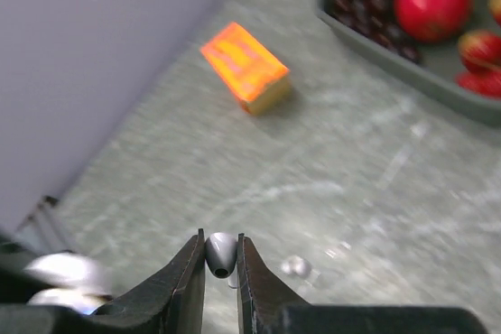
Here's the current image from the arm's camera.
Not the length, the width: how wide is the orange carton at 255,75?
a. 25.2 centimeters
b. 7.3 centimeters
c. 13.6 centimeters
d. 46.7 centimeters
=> b.
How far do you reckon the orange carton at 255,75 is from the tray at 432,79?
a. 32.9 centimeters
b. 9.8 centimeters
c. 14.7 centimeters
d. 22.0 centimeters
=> d.
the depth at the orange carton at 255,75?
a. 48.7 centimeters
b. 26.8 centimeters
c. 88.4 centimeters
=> a.
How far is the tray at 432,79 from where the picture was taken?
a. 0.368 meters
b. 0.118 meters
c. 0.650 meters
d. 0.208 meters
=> a.
